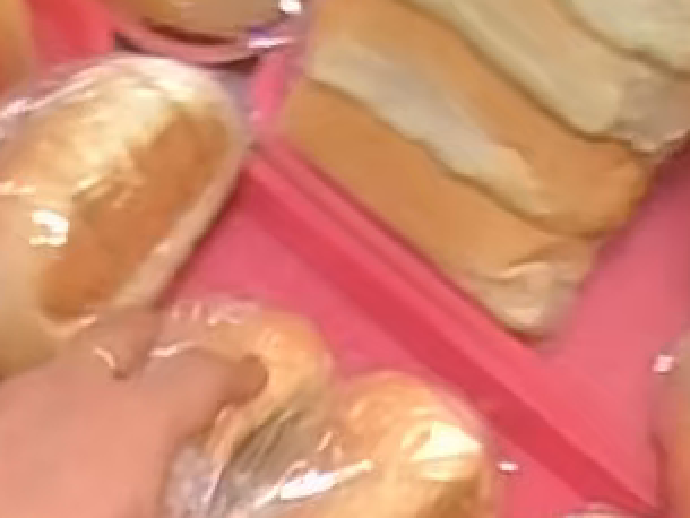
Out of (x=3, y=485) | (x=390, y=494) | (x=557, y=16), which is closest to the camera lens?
(x=3, y=485)

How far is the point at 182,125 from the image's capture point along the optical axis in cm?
53.2

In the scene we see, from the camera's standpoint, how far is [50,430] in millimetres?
389

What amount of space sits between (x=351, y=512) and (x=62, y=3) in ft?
0.881

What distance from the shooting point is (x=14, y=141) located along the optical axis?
0.509 meters

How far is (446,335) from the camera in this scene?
0.547 metres

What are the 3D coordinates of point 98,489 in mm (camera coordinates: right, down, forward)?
(-63, 59, 374)

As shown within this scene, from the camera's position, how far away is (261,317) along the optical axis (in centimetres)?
48.9

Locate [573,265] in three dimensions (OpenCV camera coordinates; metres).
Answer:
(0.083, 0.003, 0.548)

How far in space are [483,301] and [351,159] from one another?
74mm

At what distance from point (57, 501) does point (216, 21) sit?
0.273 m

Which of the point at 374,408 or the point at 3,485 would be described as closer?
the point at 3,485

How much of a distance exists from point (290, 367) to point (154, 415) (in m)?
0.089

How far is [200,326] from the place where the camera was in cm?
47.5

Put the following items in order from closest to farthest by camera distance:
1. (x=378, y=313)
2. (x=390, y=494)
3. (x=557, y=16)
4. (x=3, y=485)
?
(x=3, y=485)
(x=390, y=494)
(x=557, y=16)
(x=378, y=313)

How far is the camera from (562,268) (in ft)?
1.782

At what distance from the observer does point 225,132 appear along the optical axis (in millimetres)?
546

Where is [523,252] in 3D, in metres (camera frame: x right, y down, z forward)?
(0.063, -0.002, 0.532)

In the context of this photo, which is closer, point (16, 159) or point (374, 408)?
point (374, 408)

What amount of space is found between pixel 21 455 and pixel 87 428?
0.063 feet

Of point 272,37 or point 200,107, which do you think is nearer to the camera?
point 200,107

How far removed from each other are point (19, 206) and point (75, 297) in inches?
1.60

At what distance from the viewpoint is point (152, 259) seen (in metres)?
0.540
